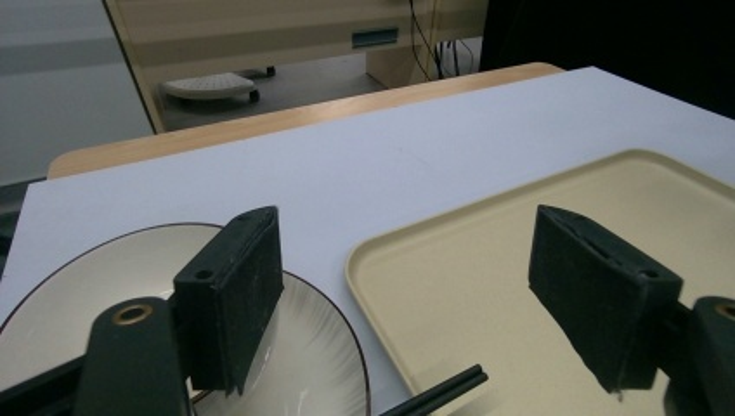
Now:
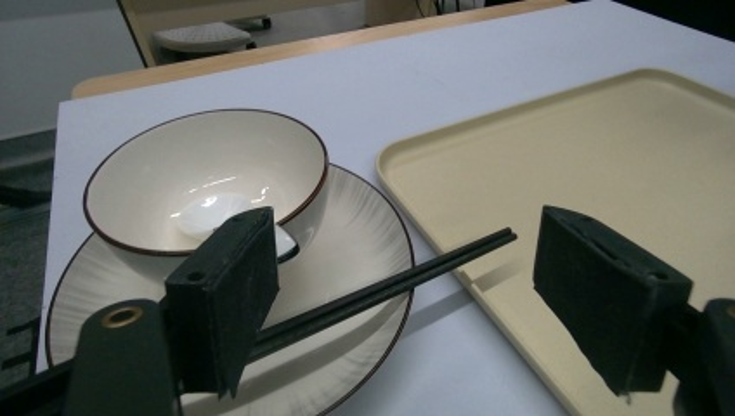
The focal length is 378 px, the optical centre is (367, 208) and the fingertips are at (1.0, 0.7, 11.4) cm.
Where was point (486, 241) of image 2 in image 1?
[456, 382]
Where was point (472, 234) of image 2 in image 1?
[443, 358]
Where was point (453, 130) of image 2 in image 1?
[431, 224]
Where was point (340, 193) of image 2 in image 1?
[301, 308]
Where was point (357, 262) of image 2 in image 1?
[313, 395]
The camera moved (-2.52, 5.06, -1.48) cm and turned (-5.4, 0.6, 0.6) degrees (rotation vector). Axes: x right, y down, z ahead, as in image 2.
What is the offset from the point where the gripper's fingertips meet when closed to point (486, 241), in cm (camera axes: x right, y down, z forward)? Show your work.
Match in image 1: (456, 382)
Lens distortion: small
With the camera's turn undone = (456, 382) rotated by (5.4, -0.6, -0.6) degrees = (450, 339)
Shift in y = 339 - 241 = 98 px
Pixels from centre = 339 - 208 = 131 px
Depth = (focal length × move down - pixels from centre × move ahead) / shift = (378 × 5.06 - 131 × (-1.48)) / 98 = (1912.68 - (-193.88)) / 98 = 2106.56 / 98 = 21.5 cm
Right of the camera = (x - centre x) × depth / focal length = (486 - 367) × 21.5 / 378 = 6.8 cm
Down from the camera = (y - centre y) × depth / focal length = (241 - 208) × 21.5 / 378 = 1.9 cm
From the fingertips = (right, down, depth) - fingertips = (6.8, 1.9, 21.5) - (1.0, 0.7, 11.4) = (5.8, 1.2, 10.1) cm
Between the fingers? no
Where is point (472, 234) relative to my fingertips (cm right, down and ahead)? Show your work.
Match in image 1: (443, 358)
Lens distortion: small
With the camera's turn undone = (443, 358) rotated by (5.4, -0.6, -0.6) degrees = (438, 317)
Shift in y = 317 - 234 = 83 px
Pixels from centre = 317 - 208 = 109 px
Depth = (focal length × move down - pixels from centre × move ahead) / shift = (378 × 5.06 - 109 × (-1.48)) / 83 = (1912.68 - (-161.32)) / 83 = 2074 / 83 = 25.0 cm
Right of the camera = (x - centre x) × depth / focal length = (472 - 367) × 25.0 / 378 = 6.9 cm
Down from the camera = (y - centre y) × depth / focal length = (234 - 208) × 25.0 / 378 = 1.7 cm
From the fingertips = (right, down, depth) - fingertips = (6.9, 1.7, 25.0) - (1.0, 0.7, 11.4) = (5.9, 1.0, 13.6) cm
Between the fingers? no
